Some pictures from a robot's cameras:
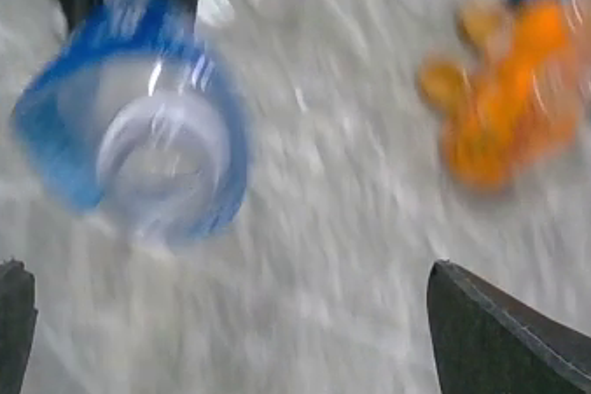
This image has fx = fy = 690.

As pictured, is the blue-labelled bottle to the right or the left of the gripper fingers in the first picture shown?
left
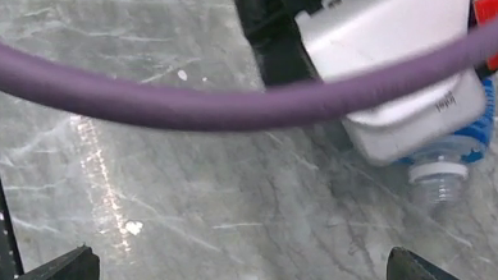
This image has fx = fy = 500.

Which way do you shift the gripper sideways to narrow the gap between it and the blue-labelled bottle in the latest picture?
right
